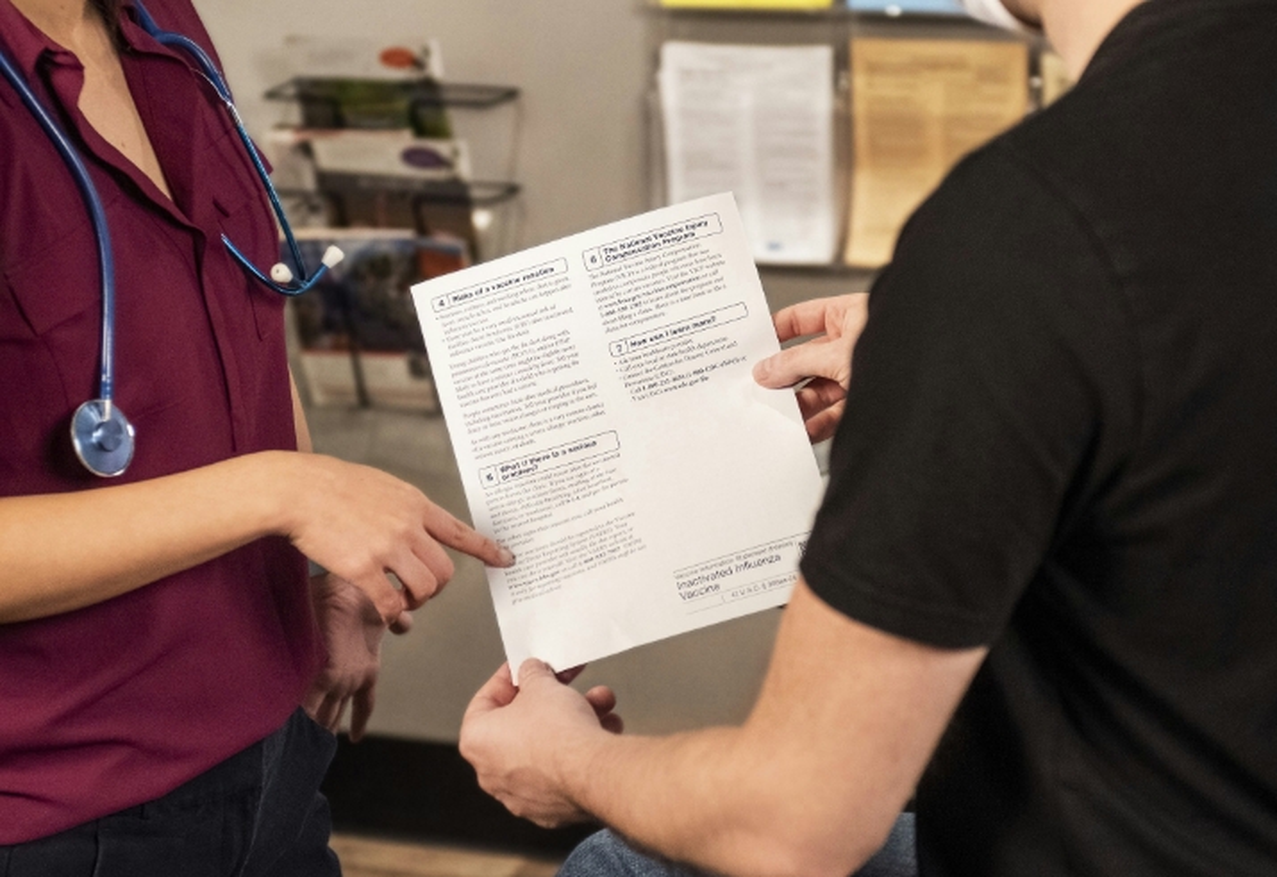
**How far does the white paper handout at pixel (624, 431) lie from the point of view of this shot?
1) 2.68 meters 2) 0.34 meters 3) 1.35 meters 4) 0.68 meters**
3) 1.35 meters

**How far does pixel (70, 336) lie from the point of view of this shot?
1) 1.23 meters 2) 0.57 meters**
1) 1.23 meters

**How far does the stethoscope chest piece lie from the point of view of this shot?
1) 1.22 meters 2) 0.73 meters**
1) 1.22 meters

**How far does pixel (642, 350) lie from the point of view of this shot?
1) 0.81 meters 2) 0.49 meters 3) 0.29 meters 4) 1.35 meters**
4) 1.35 meters

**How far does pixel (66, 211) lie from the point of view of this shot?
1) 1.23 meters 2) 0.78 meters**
1) 1.23 meters

